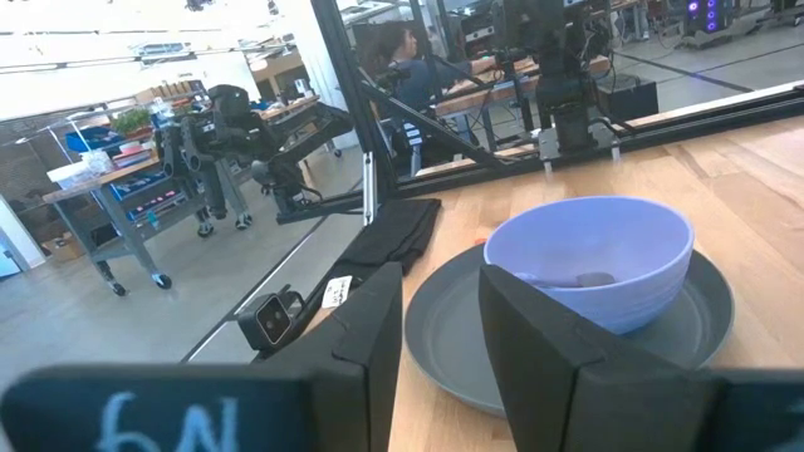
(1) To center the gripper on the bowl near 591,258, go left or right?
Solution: To grasp the bowl near 591,258, the jaws have to slide right.
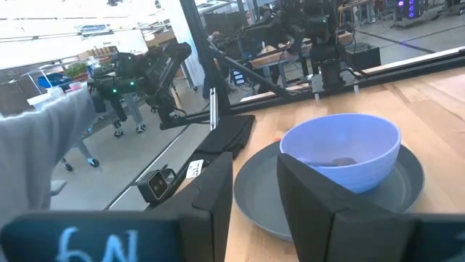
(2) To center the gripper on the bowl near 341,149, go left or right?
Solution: To grasp the bowl near 341,149, the jaws have to slide right.
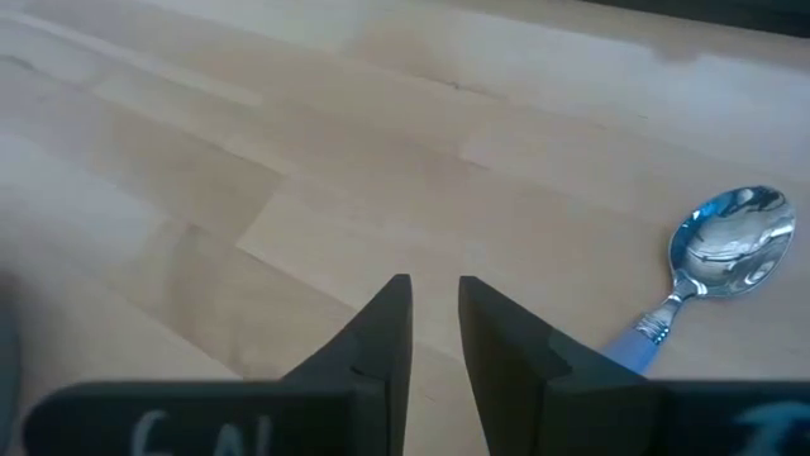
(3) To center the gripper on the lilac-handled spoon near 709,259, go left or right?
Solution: To grasp the lilac-handled spoon near 709,259, the jaws have to slide right.
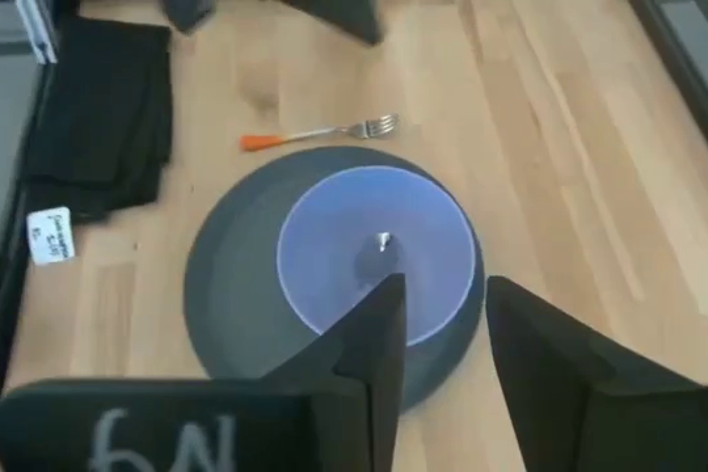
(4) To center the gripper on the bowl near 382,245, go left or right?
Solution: To grasp the bowl near 382,245, the jaws have to slide left.
